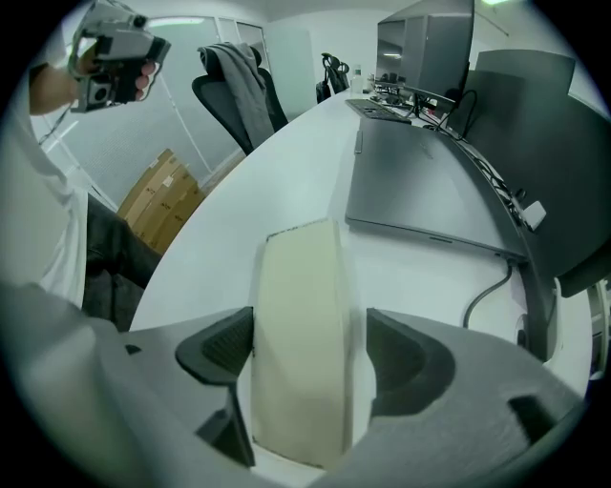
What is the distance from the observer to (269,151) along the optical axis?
274mm

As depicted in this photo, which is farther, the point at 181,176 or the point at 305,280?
the point at 181,176

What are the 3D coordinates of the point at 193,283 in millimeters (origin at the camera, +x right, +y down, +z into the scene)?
(-124, 49, 131)

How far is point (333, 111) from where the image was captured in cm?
44.2

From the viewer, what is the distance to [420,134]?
223 mm

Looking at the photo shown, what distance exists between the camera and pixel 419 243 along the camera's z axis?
124 mm

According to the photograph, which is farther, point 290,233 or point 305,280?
point 290,233

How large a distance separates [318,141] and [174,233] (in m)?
1.749

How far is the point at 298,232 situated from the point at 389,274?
87 mm

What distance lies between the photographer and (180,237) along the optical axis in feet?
0.561

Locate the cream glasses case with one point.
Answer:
(301, 334)

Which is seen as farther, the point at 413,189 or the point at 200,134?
the point at 200,134

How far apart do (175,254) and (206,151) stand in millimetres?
2301

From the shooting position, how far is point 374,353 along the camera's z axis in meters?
0.066

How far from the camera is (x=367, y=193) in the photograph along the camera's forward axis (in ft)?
0.460

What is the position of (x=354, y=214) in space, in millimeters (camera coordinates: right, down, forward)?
(45, -23, 128)

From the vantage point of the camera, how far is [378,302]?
0.104m

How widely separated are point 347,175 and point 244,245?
0.165 meters
